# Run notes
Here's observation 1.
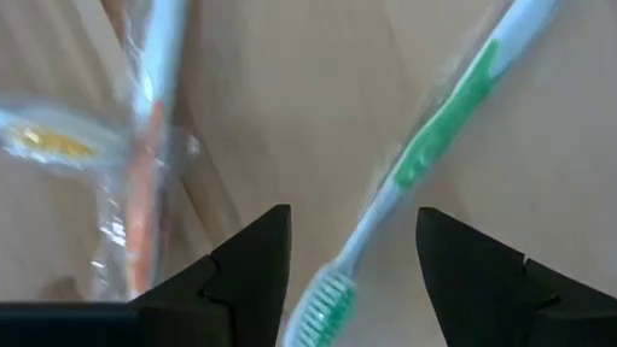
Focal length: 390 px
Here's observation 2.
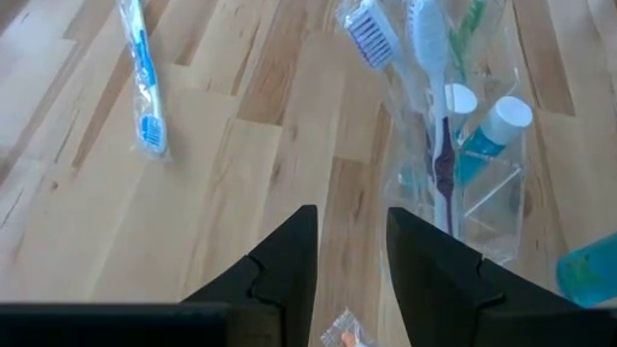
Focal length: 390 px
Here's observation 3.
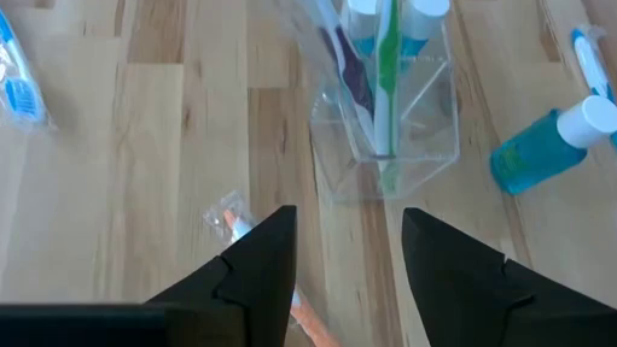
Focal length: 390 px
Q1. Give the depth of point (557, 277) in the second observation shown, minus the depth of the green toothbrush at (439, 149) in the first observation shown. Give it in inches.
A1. 5.0 in.

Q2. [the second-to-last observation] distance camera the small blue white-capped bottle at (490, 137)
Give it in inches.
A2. Approximately 9.2 in.

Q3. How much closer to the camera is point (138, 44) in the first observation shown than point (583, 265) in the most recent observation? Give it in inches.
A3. 5.1 in.

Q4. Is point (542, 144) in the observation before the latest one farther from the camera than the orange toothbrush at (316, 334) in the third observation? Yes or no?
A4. Yes.

